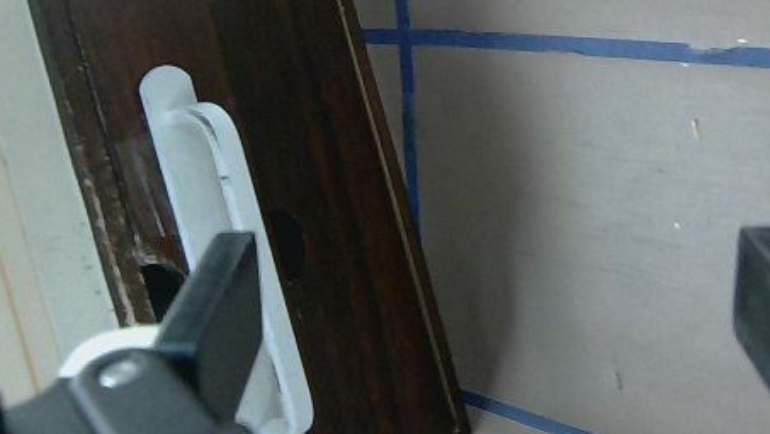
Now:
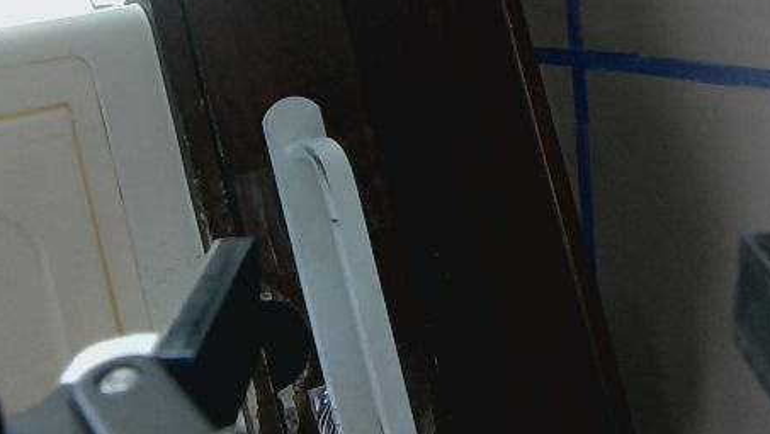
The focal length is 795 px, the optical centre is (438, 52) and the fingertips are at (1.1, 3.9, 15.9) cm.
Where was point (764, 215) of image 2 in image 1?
[568, 156]
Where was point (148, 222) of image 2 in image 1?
[34, 189]
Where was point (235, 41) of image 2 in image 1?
[109, 11]
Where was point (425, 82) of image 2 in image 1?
[276, 56]
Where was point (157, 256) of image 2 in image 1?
[44, 224]
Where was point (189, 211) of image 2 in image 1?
[72, 178]
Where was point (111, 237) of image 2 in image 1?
out of view
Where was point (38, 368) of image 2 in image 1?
out of view
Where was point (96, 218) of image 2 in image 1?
out of view
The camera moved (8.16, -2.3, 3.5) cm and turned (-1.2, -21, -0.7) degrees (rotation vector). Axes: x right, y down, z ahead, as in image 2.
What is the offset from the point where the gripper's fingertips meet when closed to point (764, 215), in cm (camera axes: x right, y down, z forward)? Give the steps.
In image 1: (568, 156)
Lens distortion: small
With the camera's turn undone = (568, 156) rotated by (1.2, 21, 0.7) degrees = (900, 156)
Disparity in x = 900 - 764 = 136 px
Pixels from centre = 900 - 438 = 462 px
Depth = (focal length * move right - pixels from centre * move ahead) / disparity = (795 * 8.16 - 462 * 3.5) / 136 = (6487.2 - 1617) / 136 = 4870.2 / 136 = 35.8 cm
Right of the camera = (x - centre x) * depth / focal length = (764 - 438) * 35.8 / 795 = 14.7 cm
Down from the camera = (y - centre y) * depth / focal length = (215 - 52) * 35.8 / 795 = 7.3 cm
From the fingertips = (right, down, depth) - fingertips = (14.7, 7.3, 35.8) - (1.1, 3.9, 15.9) = (13.6, 3.4, 19.9) cm
Is that point where the fingertips would close? no
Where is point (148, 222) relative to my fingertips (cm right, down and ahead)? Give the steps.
In image 1: (34, 189)
Lens distortion: small
With the camera's turn undone = (34, 189) rotated by (1.2, 21, 0.7) degrees = (355, 156)
Disparity in x = 355 - 148 = 207 px
Pixels from centre = 355 - 438 = -83 px
Depth = (focal length * move right - pixels from centre * move ahead) / disparity = (795 * 8.16 - (-83) * 3.5) / 207 = (6487.2 - (-290.5)) / 207 = 6777.7 / 207 = 32.7 cm
Right of the camera = (x - centre x) * depth / focal length = (148 - 438) * 32.7 / 795 = -11.9 cm
Down from the camera = (y - centre y) * depth / focal length = (222 - 52) * 32.7 / 795 = 7.0 cm
From the fingertips = (right, down, depth) - fingertips = (-11.9, 7.0, 32.7) - (1.1, 3.9, 15.9) = (-13.0, 3.1, 16.8) cm
Is that point where the fingertips would close? no
